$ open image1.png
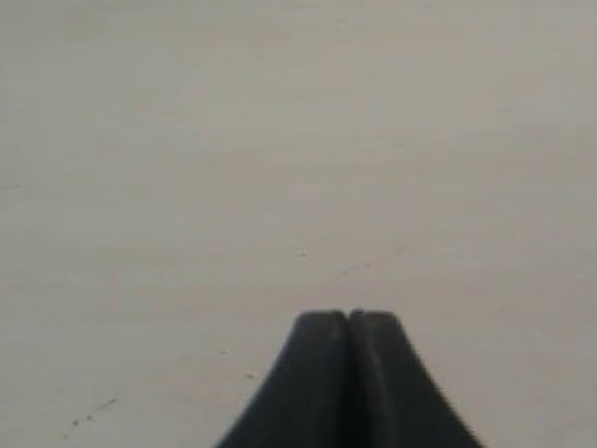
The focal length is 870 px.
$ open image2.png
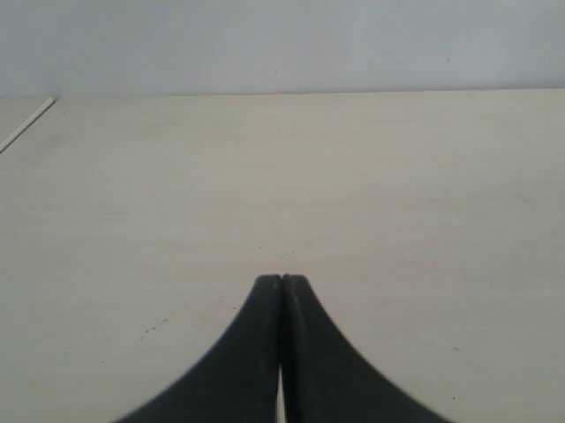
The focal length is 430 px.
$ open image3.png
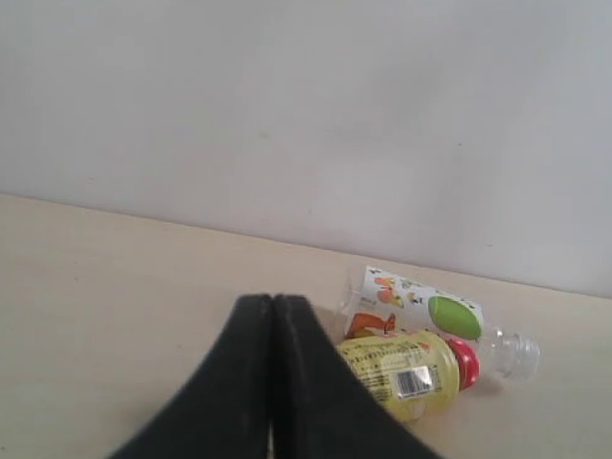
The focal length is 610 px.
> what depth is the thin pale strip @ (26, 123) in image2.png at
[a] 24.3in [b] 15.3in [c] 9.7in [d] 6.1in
[a] 24.3in
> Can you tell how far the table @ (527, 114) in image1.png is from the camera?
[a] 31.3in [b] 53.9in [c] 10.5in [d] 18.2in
[d] 18.2in
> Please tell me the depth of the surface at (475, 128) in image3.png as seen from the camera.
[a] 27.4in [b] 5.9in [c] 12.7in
[a] 27.4in
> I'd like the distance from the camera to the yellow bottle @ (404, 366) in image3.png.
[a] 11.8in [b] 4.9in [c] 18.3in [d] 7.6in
[c] 18.3in
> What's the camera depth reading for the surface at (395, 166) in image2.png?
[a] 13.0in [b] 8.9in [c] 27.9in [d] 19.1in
[d] 19.1in
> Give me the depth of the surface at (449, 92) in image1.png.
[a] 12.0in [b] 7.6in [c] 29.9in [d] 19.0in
[d] 19.0in
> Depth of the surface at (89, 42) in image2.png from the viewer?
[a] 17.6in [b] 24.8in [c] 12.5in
[b] 24.8in
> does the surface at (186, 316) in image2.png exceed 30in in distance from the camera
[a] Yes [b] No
[b] No
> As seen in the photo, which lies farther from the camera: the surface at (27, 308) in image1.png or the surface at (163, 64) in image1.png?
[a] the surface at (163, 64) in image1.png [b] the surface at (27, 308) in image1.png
[a] the surface at (163, 64) in image1.png
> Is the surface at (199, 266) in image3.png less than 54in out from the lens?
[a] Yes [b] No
[a] Yes
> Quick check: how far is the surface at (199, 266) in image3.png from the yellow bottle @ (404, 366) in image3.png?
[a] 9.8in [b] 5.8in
[a] 9.8in
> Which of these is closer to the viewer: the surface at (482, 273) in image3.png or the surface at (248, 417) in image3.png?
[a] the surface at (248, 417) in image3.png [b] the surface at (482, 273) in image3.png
[a] the surface at (248, 417) in image3.png
